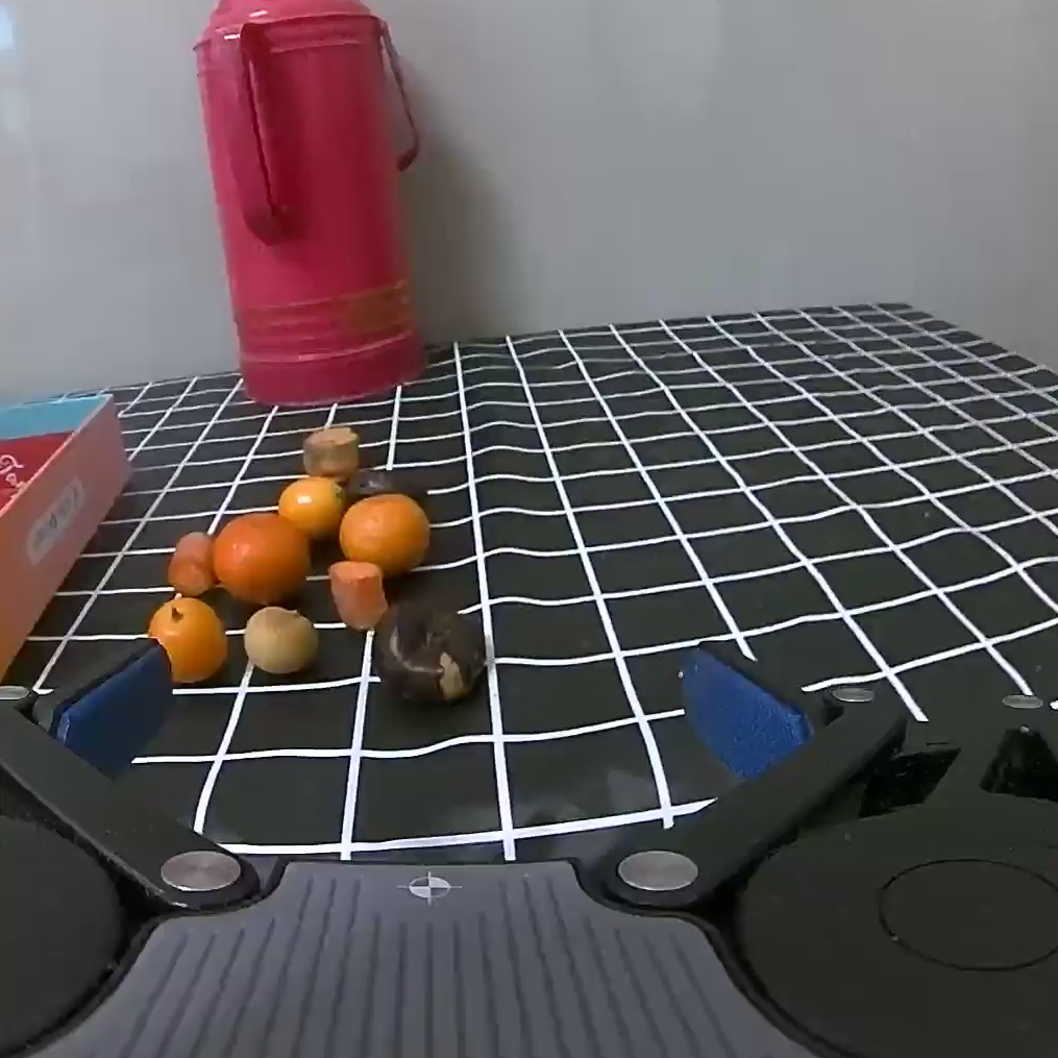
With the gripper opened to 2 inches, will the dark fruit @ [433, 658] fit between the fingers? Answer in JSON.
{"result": true}
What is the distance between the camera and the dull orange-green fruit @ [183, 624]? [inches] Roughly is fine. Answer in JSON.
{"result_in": 11}
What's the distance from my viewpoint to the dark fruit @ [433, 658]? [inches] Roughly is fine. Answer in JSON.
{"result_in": 10}
